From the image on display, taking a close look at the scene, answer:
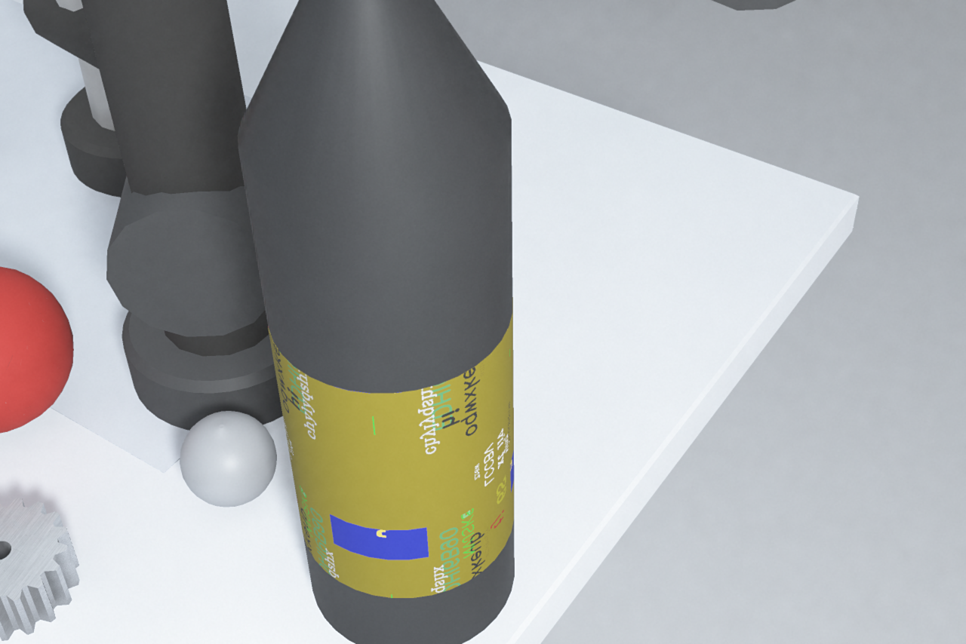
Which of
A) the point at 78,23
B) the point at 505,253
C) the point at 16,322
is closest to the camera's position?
the point at 505,253

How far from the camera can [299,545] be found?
0.626 meters

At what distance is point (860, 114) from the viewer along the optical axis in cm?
208.9

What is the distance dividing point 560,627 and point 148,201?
3.096 feet

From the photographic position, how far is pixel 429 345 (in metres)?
0.466

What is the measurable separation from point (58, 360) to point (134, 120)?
13.8 centimetres

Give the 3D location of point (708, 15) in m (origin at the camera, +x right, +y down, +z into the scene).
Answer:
(0.364, -0.496, 2.298)

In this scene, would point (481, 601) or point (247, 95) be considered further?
point (247, 95)

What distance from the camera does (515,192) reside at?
80.7 centimetres

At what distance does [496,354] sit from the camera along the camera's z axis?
495mm

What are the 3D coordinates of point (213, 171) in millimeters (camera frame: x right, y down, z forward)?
(-113, -63, 596)

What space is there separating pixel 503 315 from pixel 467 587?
131 mm

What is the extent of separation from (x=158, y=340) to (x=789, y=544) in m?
0.995

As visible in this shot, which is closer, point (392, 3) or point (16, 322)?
point (392, 3)

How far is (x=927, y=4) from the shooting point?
2309 millimetres

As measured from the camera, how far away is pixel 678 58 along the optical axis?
7.241ft

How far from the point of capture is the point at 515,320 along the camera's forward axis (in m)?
0.730

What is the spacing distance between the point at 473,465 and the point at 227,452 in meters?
0.144

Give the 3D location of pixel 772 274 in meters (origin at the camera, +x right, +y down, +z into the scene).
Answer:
(0.153, -0.025, 0.752)

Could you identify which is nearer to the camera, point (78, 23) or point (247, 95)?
point (78, 23)

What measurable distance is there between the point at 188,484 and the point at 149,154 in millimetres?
147

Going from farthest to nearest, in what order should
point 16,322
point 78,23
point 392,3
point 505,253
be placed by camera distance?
point 78,23
point 16,322
point 505,253
point 392,3

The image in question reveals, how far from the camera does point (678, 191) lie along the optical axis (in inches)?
31.72
